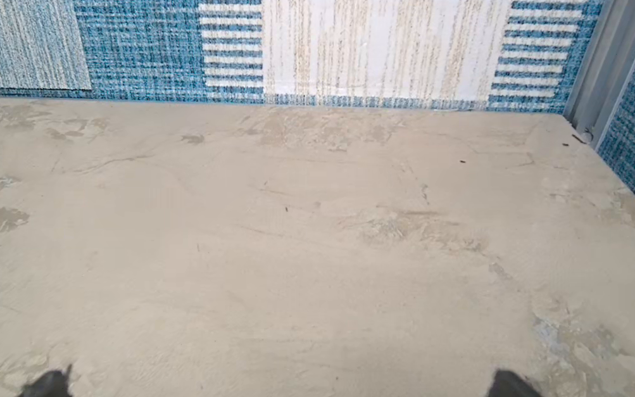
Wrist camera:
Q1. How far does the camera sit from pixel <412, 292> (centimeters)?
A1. 27.5 cm

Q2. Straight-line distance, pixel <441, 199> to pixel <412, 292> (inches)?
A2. 3.8 in

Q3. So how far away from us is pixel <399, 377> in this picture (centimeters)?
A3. 23.4 cm

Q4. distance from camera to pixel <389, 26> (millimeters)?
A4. 444 mm

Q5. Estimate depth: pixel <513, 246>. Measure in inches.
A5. 12.3 in

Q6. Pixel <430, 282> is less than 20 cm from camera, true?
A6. Nope

